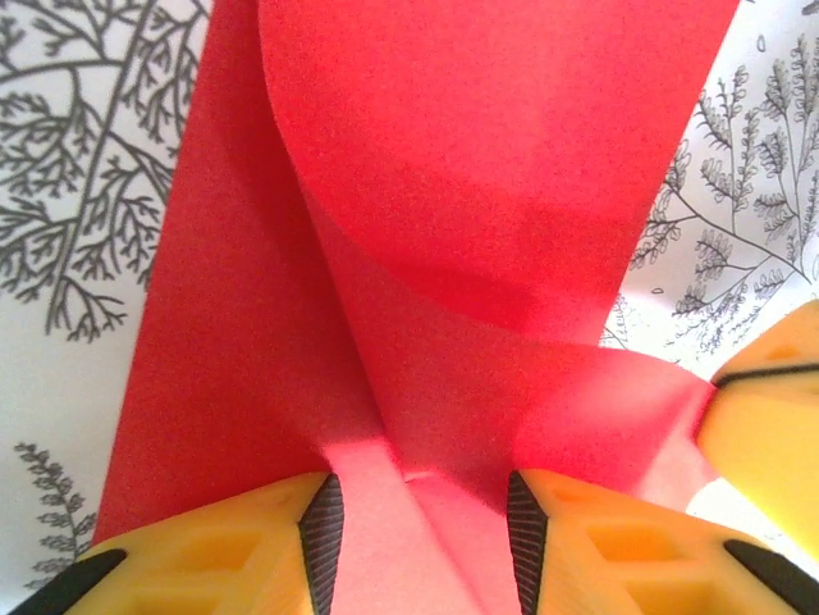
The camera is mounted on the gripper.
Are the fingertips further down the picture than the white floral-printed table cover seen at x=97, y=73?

Yes.

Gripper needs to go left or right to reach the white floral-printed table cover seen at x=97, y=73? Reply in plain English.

The lateral correction needed for the white floral-printed table cover seen at x=97, y=73 is to the left.

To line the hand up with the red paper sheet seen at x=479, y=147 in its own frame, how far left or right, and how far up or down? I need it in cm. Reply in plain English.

The alignment correction needed for the red paper sheet seen at x=479, y=147 in the gripper frame is 0.9 cm right and 5.9 cm up.

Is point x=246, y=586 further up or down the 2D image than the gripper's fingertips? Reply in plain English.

In the 2D image, point x=246, y=586 appears further down.

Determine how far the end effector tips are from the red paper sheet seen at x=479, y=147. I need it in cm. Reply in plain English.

Distance from the fingertips to the red paper sheet seen at x=479, y=147: 6.3 cm.

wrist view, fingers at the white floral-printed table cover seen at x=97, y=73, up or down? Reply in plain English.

Per the wrist feed, pointing the jaws at the white floral-printed table cover seen at x=97, y=73 needs a move up.

